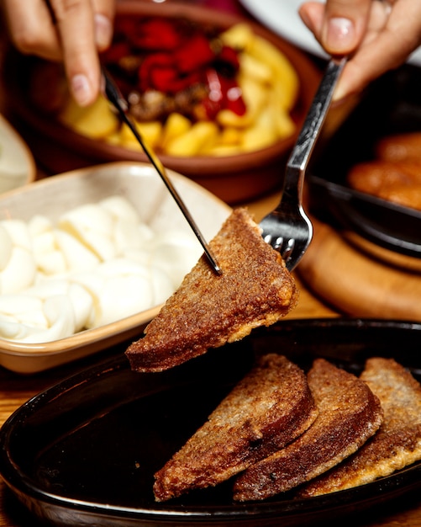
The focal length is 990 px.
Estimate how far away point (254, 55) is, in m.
0.84
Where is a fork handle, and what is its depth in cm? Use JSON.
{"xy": [308, 135], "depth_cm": 58.7}
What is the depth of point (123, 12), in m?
0.85
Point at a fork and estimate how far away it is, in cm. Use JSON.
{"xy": [290, 204], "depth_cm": 57.6}
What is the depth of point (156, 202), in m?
0.70
